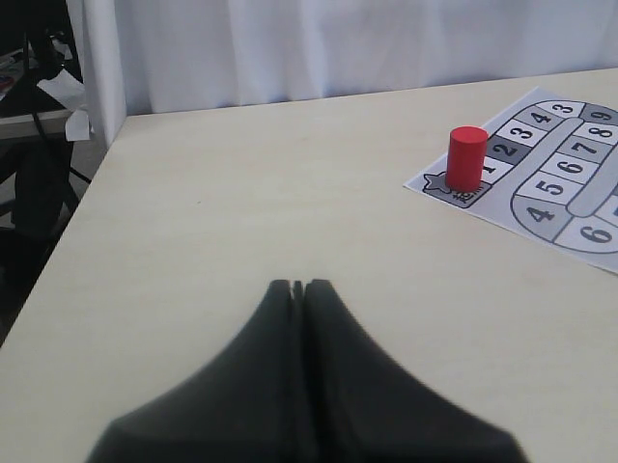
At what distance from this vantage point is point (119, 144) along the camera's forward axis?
62.1cm

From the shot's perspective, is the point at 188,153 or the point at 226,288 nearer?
the point at 226,288

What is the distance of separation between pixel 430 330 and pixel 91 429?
227 millimetres

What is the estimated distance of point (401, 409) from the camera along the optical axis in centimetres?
6.4

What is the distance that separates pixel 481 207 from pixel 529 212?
39mm

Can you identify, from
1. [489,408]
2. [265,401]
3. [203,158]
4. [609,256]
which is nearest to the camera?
[265,401]

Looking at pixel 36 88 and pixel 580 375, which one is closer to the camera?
pixel 580 375

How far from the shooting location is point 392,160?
0.520 m

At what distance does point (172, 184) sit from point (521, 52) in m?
0.488

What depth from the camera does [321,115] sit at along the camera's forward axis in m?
0.632

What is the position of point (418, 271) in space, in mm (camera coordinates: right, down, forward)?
(88, 48, 375)

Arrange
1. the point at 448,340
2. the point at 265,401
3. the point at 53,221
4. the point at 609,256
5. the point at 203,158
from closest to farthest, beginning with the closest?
the point at 265,401 < the point at 448,340 < the point at 609,256 < the point at 203,158 < the point at 53,221

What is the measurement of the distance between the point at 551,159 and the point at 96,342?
0.446 metres

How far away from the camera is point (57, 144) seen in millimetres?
730

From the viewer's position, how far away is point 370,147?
1.801ft

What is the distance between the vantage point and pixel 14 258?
3.174 feet

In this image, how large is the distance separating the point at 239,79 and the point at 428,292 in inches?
16.78

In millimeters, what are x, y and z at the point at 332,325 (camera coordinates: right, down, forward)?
(5, 23, 95)

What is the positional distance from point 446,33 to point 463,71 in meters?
0.062

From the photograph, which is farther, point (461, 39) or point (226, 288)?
point (461, 39)

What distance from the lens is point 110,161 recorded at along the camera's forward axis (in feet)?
1.931

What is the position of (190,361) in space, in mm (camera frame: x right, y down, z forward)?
(-81, 105, 331)

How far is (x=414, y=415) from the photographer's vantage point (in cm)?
6.2
